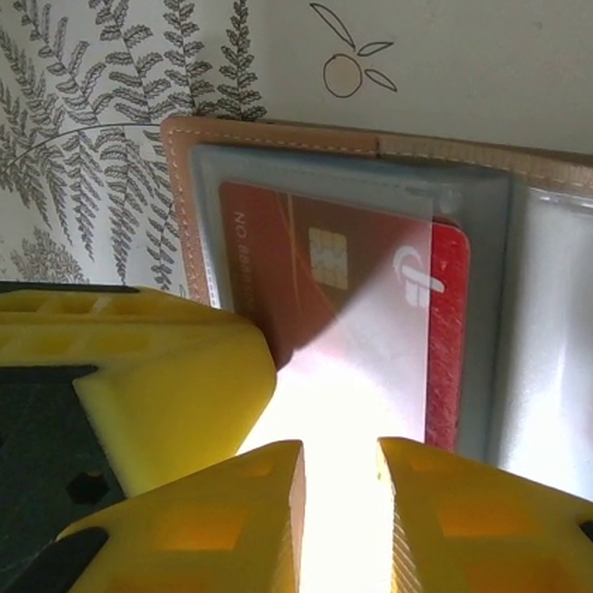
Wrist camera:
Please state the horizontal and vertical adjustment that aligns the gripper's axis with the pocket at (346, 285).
Right by 0.1 cm; up by 2.5 cm
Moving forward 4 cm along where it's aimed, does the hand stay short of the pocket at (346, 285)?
No
